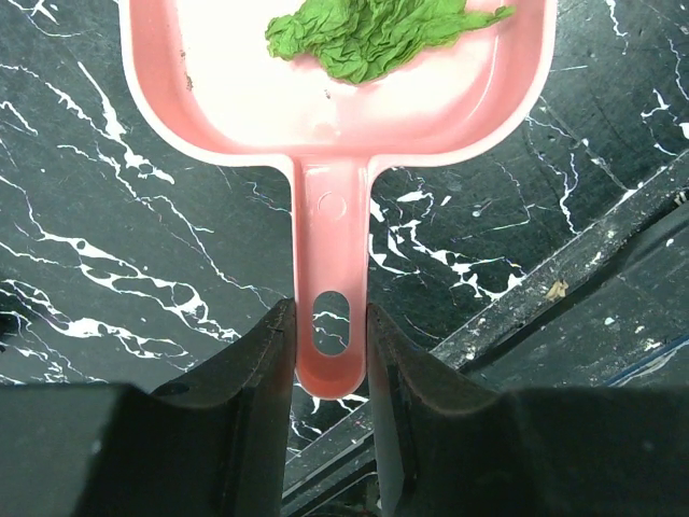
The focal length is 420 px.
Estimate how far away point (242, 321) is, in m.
0.255
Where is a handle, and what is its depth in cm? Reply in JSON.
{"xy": [331, 189], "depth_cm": 13.4}
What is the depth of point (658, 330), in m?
0.237
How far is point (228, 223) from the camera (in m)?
0.222
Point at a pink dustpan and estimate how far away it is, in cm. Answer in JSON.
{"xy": [235, 107], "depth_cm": 17.2}
